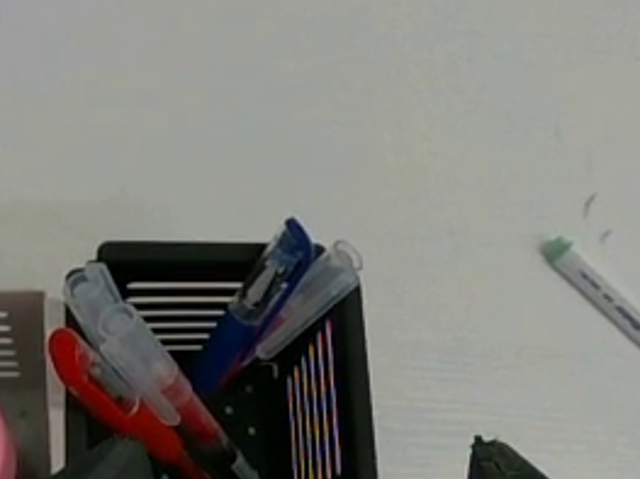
Compute the depth of the spot at pixel (193, 234) in camera coordinates. (Unit: millimetres) 399 millimeters
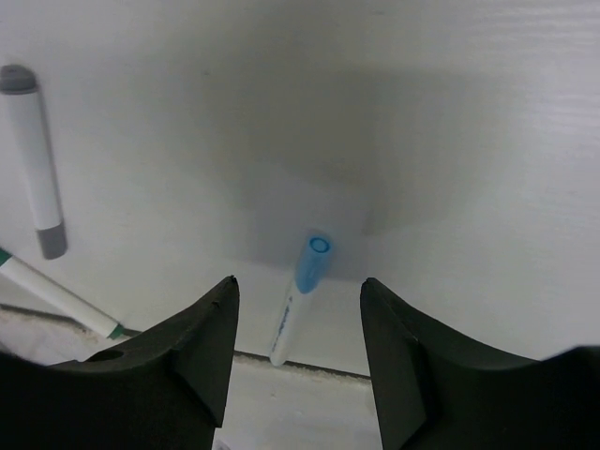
Compute the depth of the spot at pixel (413, 280) in camera coordinates. (Unit: millimetres) 175 millimeters
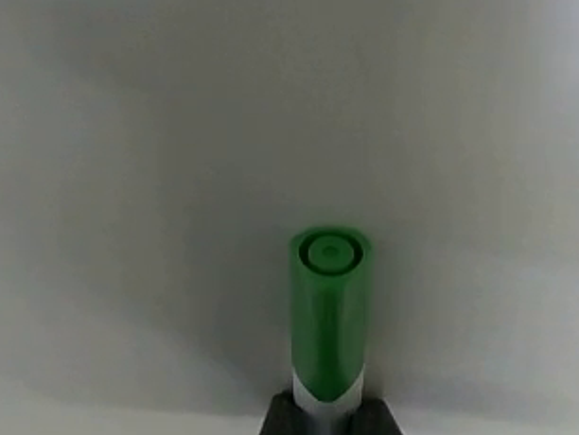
Compute the depth of the spot at pixel (303, 401) in camera coordinates. (Unit: millimetres) 130 millimeters
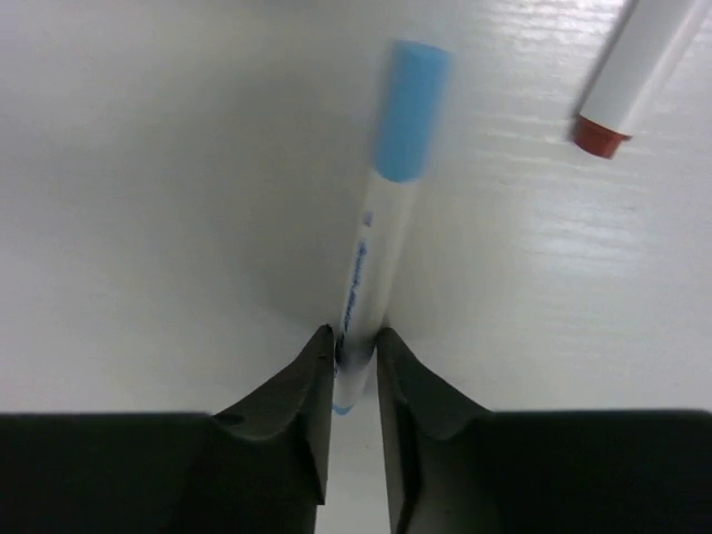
Compute the depth of the spot at pixel (31, 101) in camera coordinates. (Unit: millimetres) 117 millimeters
